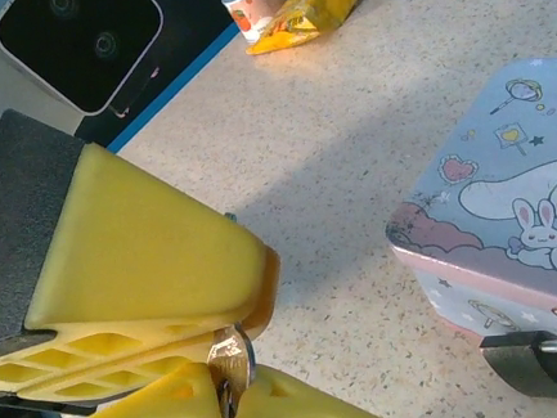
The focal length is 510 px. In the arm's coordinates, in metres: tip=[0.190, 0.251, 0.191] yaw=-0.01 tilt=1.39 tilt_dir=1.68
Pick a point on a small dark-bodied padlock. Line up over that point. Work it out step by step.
Small dark-bodied padlock: pixel (531, 364)
Going straight down, the gripper lands at: (229, 394)
Offset right in the picture ≈ 0.054 m
Offset up in the picture ≈ 0.070 m
Picture right, in the arm's axes = (cos(yaw), sin(yaw)) = (cos(-0.01), sin(-0.01)) = (1.000, -0.010)
Picture up, in the arm's axes = (-sin(yaw), cos(yaw)) = (0.010, 1.000)
Move = offset right × picture right + offset up × picture up = 0.054 × (1.000, -0.010) + 0.070 × (0.010, 1.000) = (0.055, 0.069) m
Target = tip + move = (0.190, 0.251) + (0.055, 0.069) = (0.245, 0.320) m
Length of the move = √(0.055² + 0.069²) = 0.088 m
Lined up to begin with (within 0.02 m)? 0.088 ≥ 0.02, so no
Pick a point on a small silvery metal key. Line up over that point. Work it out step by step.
Small silvery metal key: pixel (232, 353)
Going straight down, the gripper lands at: (229, 394)
Offset right in the picture ≈ 0.006 m
Offset up in the picture ≈ 0.001 m
Picture right, in the arm's axes = (cos(yaw), sin(yaw)) = (cos(-0.01), sin(-0.01)) = (1.000, -0.010)
Picture up, in the arm's axes = (-sin(yaw), cos(yaw)) = (0.010, 1.000)
Move = offset right × picture right + offset up × picture up = 0.006 × (1.000, -0.010) + 0.001 × (0.010, 1.000) = (0.006, 0.001) m
Target = tip + move = (0.190, 0.251) + (0.006, 0.001) = (0.196, 0.252) m
Length of the move = √(0.006² + 0.001²) = 0.006 m
Lined up to begin with (within 0.02 m)? 0.006 < 0.02, so yes
